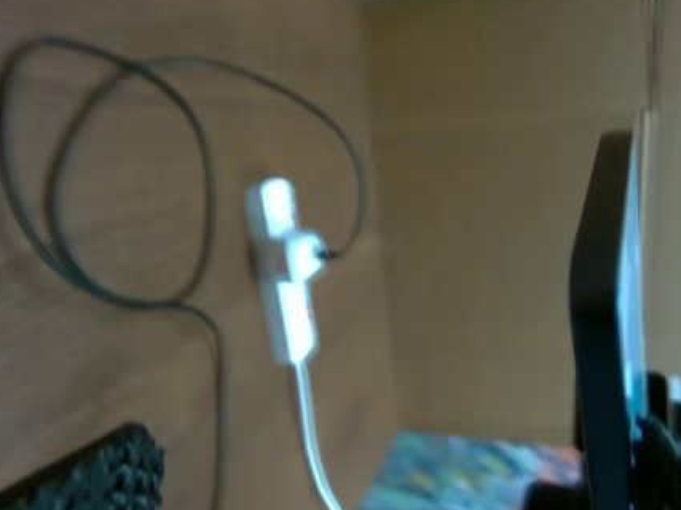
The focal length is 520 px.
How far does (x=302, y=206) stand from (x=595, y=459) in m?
0.596

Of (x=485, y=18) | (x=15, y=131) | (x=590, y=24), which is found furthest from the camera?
(x=485, y=18)

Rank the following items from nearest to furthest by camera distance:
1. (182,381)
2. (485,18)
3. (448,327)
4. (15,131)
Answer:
(15,131), (182,381), (485,18), (448,327)

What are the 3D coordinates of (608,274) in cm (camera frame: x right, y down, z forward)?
(4.4, 0.3, 8.0)

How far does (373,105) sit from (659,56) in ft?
1.488

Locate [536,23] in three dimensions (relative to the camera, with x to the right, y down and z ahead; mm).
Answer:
(305, -360, 778)

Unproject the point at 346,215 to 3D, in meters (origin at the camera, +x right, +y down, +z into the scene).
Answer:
(0.012, -0.060, 0.806)

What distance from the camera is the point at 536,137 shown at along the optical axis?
2.680 feet

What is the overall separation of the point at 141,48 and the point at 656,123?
2.337 feet

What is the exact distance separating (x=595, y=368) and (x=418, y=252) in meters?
0.865

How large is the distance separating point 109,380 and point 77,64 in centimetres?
22.3

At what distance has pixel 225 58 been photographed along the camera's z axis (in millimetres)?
531

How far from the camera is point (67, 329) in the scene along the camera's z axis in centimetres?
36.6

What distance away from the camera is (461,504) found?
1.053 metres

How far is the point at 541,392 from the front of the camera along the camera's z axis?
920 millimetres

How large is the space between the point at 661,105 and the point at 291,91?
0.552 meters

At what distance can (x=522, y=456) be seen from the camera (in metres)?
0.970

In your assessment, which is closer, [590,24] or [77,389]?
[77,389]

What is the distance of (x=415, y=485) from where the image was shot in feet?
3.549

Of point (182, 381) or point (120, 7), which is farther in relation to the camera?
point (182, 381)

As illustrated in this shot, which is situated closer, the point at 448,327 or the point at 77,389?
the point at 77,389

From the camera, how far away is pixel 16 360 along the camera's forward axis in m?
0.334

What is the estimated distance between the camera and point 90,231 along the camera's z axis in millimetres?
384
